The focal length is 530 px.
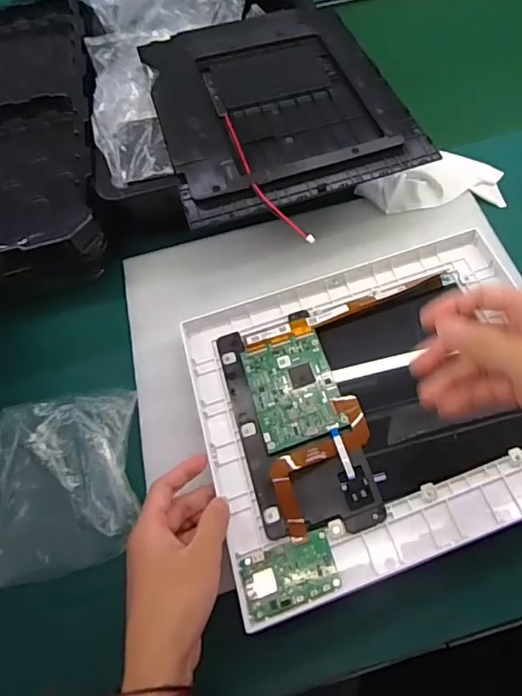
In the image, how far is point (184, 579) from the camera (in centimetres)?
34.9

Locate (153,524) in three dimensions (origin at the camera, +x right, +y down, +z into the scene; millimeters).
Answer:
(-67, 113, 380)

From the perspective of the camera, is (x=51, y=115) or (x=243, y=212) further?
(x=51, y=115)

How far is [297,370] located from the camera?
1.519ft

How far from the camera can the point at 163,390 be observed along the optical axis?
1.655ft

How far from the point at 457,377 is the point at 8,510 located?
364 mm

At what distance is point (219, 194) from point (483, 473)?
12.73 inches

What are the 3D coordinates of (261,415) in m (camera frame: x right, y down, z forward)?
(0.004, 0.053, 0.448)

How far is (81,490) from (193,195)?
10.23 inches

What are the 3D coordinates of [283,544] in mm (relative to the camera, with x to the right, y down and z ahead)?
(20, 139, 408)

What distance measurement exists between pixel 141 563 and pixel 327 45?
21.02 inches

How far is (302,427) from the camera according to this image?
1.440ft

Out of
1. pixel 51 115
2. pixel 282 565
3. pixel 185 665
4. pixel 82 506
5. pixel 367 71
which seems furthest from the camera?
pixel 51 115

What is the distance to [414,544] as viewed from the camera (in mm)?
395

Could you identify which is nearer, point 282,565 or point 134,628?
point 134,628

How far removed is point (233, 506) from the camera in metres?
0.43

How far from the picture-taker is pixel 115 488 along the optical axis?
0.46 metres

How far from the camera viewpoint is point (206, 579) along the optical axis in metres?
0.35

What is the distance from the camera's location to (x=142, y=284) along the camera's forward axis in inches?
21.64

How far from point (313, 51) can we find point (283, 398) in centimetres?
39.1

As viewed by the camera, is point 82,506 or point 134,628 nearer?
point 134,628

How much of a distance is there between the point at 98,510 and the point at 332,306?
10.11 inches

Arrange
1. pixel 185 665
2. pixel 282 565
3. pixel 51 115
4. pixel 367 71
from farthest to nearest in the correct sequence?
pixel 51 115 > pixel 367 71 > pixel 282 565 > pixel 185 665
